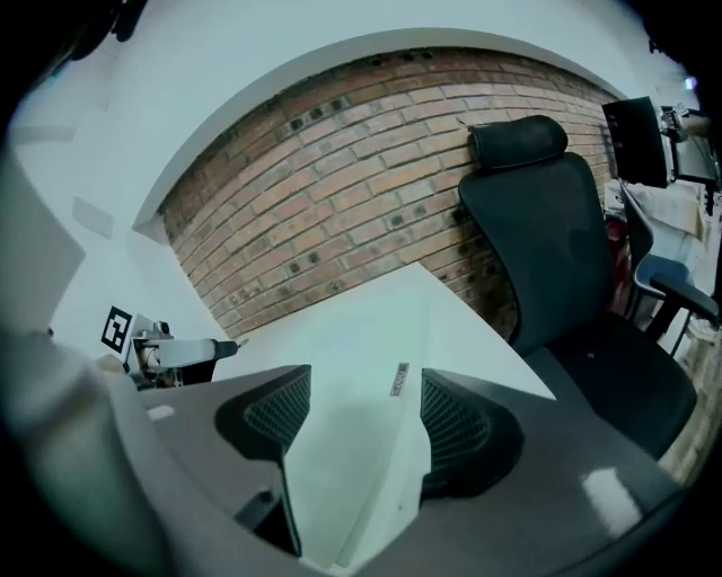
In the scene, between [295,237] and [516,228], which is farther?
[295,237]

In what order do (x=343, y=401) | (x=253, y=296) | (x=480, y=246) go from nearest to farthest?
1. (x=343, y=401)
2. (x=480, y=246)
3. (x=253, y=296)

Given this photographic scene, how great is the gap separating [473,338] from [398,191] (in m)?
0.436

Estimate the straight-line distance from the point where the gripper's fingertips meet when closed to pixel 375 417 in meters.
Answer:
0.134

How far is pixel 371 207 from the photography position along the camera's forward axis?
48.0cm

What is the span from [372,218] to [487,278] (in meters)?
0.480

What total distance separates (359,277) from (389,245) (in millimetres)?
144

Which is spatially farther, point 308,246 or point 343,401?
point 308,246

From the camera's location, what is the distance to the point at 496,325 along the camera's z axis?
2.134ft

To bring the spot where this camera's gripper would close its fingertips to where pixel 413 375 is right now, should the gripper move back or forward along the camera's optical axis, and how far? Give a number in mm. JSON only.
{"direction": "forward", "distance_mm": 105}

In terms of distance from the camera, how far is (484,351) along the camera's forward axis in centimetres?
18.9

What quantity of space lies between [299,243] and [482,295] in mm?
693

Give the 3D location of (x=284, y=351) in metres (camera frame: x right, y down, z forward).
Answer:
(-0.207, 0.171, 0.404)

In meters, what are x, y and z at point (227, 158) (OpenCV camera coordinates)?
(-0.460, -0.427, 0.398)

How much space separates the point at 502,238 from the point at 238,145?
2.746ft

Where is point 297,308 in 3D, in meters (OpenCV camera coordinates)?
(-0.248, 0.084, 0.600)

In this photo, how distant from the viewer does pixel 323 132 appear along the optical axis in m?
0.393

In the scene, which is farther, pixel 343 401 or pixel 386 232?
pixel 386 232

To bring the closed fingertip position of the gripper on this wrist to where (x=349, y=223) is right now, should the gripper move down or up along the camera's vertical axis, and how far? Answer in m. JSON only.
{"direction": "up", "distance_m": 0.239}

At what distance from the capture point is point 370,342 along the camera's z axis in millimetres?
311

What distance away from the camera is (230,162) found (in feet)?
1.331

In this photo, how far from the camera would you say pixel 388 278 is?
514 mm

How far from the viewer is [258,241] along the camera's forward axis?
1.671ft

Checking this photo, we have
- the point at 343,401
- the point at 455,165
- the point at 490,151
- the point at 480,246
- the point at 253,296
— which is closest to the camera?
the point at 343,401

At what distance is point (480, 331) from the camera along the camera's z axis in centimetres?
21.7

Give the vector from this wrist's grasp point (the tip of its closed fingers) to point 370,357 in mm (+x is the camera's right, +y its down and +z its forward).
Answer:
(17, 70, 170)

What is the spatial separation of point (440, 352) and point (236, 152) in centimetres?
77.0
